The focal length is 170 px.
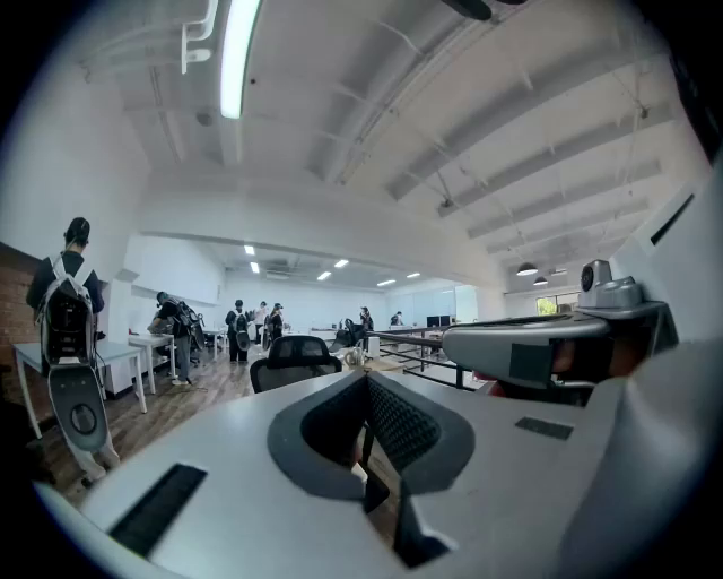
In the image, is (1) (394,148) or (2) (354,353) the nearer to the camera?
(2) (354,353)

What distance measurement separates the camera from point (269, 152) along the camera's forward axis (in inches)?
71.47

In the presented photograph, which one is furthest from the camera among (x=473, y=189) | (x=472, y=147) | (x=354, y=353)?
(x=473, y=189)

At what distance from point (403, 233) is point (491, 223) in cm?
270.7

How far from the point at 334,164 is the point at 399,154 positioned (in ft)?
3.400

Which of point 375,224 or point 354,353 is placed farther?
point 375,224

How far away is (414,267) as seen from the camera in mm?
3254

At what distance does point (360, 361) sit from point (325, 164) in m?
2.737

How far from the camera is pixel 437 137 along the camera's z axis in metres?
1.937

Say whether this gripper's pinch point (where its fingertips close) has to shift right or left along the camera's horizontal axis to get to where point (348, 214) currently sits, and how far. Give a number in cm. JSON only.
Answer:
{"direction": "left", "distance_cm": 25.1}

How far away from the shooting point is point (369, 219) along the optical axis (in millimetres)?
2831

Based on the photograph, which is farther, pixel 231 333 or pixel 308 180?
pixel 231 333

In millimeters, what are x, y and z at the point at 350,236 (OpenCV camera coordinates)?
(-199, -779, 2584)

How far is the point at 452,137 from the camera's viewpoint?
1.901 metres

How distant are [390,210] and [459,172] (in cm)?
151.7

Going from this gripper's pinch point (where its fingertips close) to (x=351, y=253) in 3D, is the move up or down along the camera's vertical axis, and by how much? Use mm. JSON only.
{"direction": "up", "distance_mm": 559}

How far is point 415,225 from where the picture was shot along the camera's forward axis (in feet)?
11.295

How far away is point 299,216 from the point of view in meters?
2.197

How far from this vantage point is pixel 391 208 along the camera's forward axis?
311.0cm

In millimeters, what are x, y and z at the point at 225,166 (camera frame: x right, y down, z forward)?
(-1867, -1627, 1639)

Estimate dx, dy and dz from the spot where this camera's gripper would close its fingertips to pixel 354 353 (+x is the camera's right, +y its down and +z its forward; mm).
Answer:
(-97, 573, 1436)

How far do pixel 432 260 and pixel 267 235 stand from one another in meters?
3.189

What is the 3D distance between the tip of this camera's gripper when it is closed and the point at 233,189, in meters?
2.700

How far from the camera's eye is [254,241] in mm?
1860

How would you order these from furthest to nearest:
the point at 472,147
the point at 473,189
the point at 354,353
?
1. the point at 473,189
2. the point at 472,147
3. the point at 354,353

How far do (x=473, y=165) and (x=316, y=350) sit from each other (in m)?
3.639

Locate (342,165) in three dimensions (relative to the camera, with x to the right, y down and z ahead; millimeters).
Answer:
(-306, -1792, 2201)
